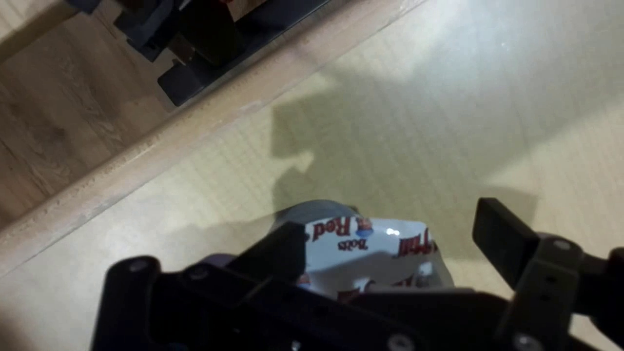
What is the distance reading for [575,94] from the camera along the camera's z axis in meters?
0.234

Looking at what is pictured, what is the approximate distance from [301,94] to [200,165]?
2.88 inches

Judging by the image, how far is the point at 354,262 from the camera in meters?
0.149

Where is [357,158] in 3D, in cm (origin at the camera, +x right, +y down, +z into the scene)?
(2.7, -1.1, 22.2)

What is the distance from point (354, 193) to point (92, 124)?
934 millimetres

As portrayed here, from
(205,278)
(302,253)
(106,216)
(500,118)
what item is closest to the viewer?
(205,278)

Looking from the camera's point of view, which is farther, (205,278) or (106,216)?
(106,216)

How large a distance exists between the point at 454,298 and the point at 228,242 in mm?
156

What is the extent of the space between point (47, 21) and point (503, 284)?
319 mm

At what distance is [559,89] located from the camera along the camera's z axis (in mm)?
232

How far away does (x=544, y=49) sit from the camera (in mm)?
226

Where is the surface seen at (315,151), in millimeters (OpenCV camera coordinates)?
(1, -15, 218)

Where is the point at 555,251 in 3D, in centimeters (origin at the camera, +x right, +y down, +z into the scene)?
(7.6, 2.4, 11.3)

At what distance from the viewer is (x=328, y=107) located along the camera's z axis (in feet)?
0.706

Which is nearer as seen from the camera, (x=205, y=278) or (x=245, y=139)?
(x=205, y=278)

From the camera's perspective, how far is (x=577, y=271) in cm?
9.9

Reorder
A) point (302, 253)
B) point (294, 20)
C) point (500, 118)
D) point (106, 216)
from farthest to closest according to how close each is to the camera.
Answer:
point (294, 20) > point (500, 118) > point (106, 216) > point (302, 253)

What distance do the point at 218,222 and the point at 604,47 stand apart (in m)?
0.270

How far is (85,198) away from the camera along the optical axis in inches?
8.20

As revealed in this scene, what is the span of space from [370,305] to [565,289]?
0.050 meters

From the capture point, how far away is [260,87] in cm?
20.9

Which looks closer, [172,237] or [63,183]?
[172,237]

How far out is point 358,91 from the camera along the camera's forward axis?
0.216 meters
